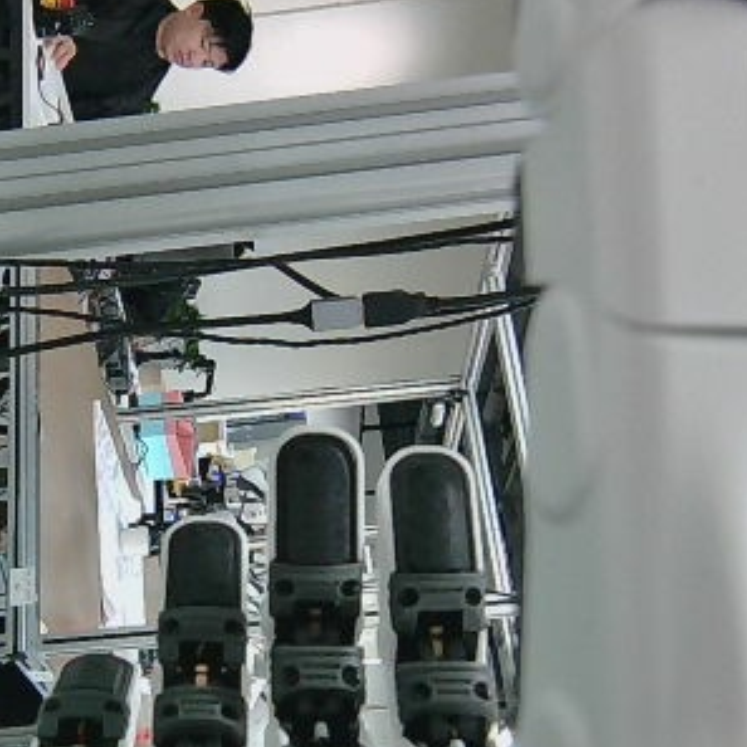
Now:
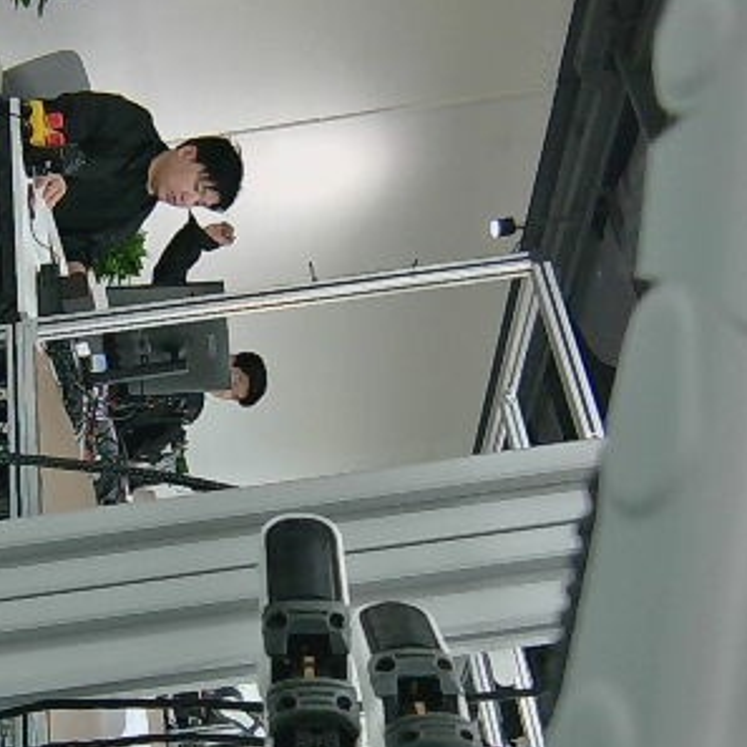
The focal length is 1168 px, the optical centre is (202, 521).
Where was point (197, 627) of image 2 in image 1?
[47, 211]
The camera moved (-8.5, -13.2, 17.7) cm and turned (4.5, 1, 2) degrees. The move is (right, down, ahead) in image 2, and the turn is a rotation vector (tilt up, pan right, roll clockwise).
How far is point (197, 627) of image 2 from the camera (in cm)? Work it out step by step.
Match in image 1: (47, 211)
Lens distortion: small
With the camera's turn undone = (47, 211) rotated by (-4.5, -1, -2) degrees = (20, 313)
Disparity in y = 313 - 627 = -314 px
Pixels from centre = 313 - 521 = -208 px
Depth = (focal length * move down - pixels from centre * move ahead) / disparity = (1168 * (-13.2) - (-208) * 17.7) / (-314) = (-15417.6 - (-3681.6)) / (-314) = -11736 / (-314) = 37.4 cm
